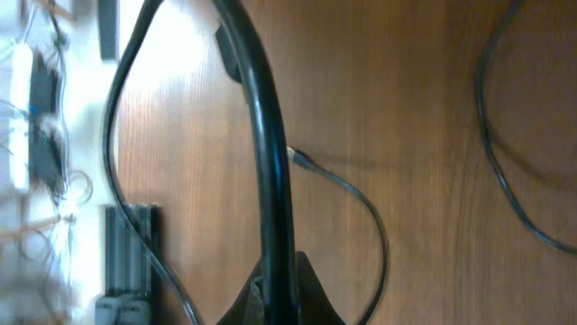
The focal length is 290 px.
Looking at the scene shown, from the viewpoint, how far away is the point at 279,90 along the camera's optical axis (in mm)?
330

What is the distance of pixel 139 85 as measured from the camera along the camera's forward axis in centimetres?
35.6

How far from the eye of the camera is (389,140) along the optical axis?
1.021 feet

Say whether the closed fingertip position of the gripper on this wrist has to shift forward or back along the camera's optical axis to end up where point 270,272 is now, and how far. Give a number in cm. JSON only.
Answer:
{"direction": "back", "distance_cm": 2.8}

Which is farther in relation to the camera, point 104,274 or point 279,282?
point 104,274

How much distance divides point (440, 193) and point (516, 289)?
4.66 inches

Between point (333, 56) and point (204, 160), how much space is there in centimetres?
18.7

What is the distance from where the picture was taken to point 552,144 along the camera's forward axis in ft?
0.949

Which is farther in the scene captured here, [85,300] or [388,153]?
[85,300]

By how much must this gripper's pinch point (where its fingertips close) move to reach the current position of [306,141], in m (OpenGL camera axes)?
(0.019, 0.058, -0.229)

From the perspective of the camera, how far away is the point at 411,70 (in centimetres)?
31.0

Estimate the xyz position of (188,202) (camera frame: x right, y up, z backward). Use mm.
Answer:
(-118, -46, -342)

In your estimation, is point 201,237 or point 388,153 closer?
point 388,153

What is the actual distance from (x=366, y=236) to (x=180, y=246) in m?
0.213

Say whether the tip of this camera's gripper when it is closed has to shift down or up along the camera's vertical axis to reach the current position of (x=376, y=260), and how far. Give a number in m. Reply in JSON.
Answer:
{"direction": "down", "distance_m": 0.069}

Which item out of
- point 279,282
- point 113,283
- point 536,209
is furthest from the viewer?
point 113,283

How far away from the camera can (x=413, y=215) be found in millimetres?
305

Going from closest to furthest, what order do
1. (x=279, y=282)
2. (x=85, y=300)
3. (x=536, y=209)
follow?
(x=279, y=282) → (x=536, y=209) → (x=85, y=300)

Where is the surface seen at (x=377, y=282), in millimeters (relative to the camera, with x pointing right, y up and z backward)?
(93, -126, -309)

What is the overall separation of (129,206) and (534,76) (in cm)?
46.0

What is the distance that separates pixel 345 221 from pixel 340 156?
7.0 centimetres

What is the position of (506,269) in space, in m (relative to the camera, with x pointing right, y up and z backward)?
(0.218, -0.107, -0.291)

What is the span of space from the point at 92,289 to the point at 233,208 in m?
0.205

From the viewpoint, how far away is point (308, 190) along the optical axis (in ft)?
1.056

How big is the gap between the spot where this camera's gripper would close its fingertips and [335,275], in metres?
0.242

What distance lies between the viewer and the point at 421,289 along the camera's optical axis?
0.302m

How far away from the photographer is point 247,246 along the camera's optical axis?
33.0 centimetres
